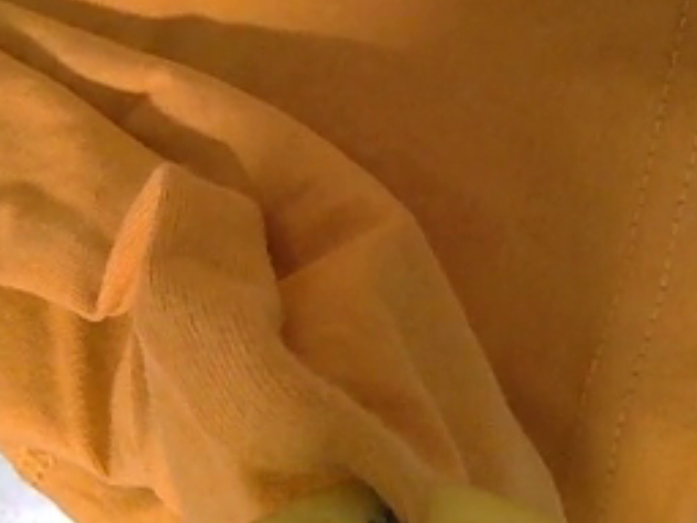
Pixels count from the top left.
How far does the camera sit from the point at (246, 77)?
18.1 cm
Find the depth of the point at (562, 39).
16.5 cm
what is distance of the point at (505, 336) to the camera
17.4 cm
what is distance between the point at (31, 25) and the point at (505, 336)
9.7 cm
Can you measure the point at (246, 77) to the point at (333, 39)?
1.7 cm
